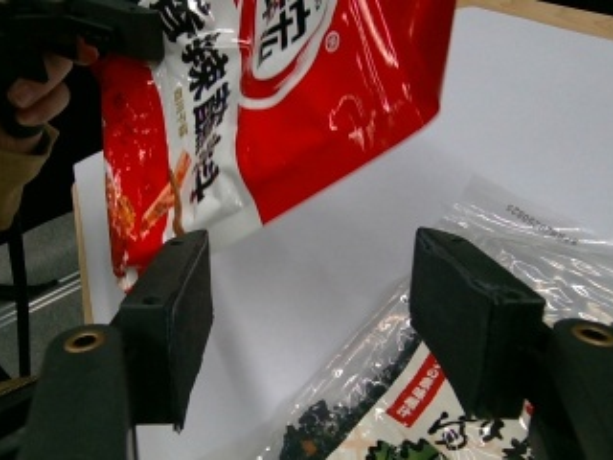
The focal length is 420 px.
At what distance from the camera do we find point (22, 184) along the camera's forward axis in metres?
0.273

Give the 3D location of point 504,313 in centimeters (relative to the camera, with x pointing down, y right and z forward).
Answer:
(1.4, 3.3, 7.1)

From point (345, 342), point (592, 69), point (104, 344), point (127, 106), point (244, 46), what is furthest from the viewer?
point (592, 69)

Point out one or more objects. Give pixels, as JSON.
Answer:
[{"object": "red bag", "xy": [294, 87]}, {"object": "clear bag", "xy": [562, 278]}]

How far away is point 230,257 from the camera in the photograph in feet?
1.008

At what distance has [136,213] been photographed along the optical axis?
0.677ft

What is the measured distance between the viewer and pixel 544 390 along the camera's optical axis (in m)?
0.070

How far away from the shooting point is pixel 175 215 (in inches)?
7.26

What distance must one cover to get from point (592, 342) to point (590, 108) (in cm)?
34.4

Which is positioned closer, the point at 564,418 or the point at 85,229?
the point at 564,418

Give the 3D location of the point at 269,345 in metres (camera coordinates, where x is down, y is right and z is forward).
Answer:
(0.070, -0.023, 0.252)

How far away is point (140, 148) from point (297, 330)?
13.8cm

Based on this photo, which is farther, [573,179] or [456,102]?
[456,102]

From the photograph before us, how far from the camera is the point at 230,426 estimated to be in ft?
0.729

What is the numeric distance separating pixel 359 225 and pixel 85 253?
0.774 feet

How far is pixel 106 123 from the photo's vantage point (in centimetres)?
22.9

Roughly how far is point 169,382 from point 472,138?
0.331m

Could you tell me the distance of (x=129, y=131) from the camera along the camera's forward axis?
0.711 feet
